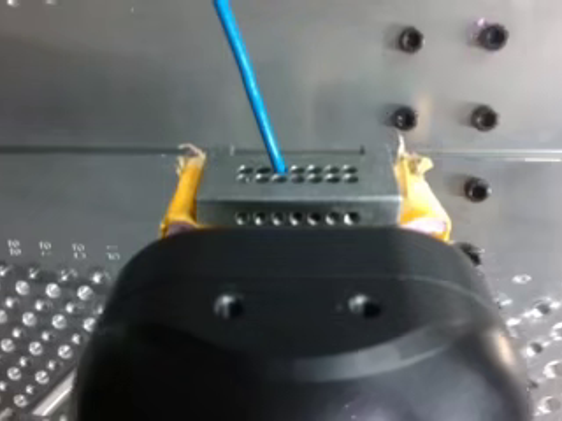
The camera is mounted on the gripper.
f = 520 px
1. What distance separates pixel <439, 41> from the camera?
It's 20.8 cm away.
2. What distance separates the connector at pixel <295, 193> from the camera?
It's 11.9 cm away.
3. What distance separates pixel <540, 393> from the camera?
It's 24.9 cm away.
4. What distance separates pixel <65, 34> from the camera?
It's 24.2 cm away.
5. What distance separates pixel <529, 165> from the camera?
It's 21.6 cm away.
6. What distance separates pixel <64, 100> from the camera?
It's 25.4 cm away.
